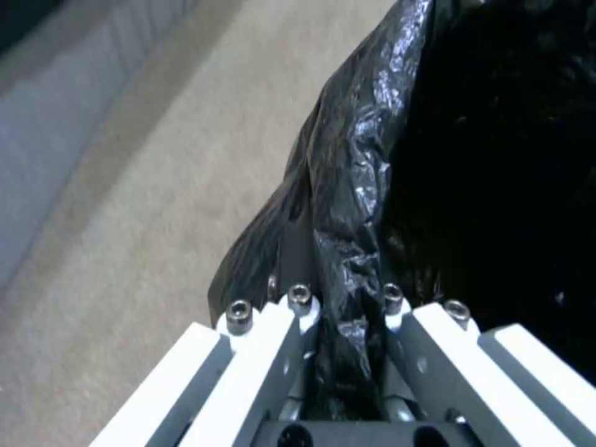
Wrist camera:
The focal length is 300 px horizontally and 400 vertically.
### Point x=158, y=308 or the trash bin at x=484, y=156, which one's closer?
trash bin at x=484, y=156

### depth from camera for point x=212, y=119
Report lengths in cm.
57.6

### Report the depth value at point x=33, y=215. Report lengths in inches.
16.3

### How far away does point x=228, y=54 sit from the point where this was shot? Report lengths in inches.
25.6

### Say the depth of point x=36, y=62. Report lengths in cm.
38.4

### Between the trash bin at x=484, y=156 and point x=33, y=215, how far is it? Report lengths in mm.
539

